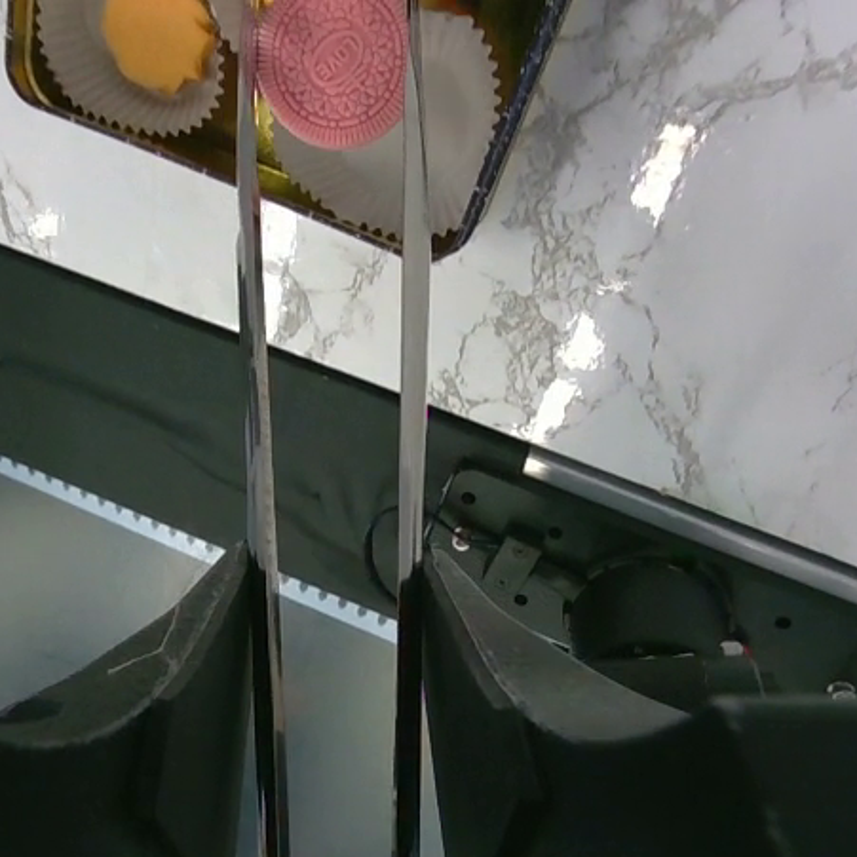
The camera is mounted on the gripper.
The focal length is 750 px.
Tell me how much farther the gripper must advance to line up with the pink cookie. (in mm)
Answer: Roughly 111 millimeters.
